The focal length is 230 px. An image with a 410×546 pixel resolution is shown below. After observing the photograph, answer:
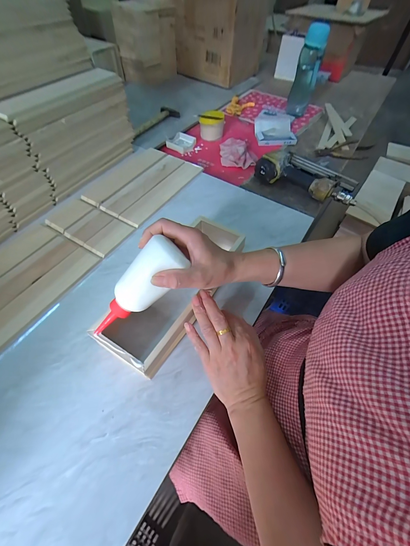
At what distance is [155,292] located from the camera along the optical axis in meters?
0.285

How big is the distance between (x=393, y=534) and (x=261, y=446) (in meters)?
0.171

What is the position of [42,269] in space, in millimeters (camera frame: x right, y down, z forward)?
(-300, -6, 426)

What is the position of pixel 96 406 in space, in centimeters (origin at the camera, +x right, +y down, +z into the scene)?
(-14.8, 18.3, 31.4)

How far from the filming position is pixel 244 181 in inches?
25.44

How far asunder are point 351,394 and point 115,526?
29.0cm

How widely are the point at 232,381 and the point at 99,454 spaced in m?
0.187

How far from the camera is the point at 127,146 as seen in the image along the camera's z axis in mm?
641

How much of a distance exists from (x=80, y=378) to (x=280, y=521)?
29.0 cm

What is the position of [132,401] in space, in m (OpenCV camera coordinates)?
(-0.100, 0.179, 0.319)

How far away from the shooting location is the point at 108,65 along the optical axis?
0.924m

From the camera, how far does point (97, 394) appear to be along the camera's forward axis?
32.3 cm

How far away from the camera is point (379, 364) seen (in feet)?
0.541

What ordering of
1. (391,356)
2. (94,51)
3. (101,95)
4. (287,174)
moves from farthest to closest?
1. (94,51)
2. (287,174)
3. (101,95)
4. (391,356)

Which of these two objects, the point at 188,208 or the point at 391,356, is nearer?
the point at 391,356

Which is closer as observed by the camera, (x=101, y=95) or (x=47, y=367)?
(x=47, y=367)

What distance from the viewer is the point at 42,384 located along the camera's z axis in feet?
1.073

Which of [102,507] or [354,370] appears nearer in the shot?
[354,370]

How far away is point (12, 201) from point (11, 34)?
0.281m

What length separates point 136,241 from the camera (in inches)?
18.92

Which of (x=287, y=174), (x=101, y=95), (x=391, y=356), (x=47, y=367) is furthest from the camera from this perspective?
(x=287, y=174)

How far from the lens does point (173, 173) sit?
0.609 meters

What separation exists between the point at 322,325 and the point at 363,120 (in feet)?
3.341
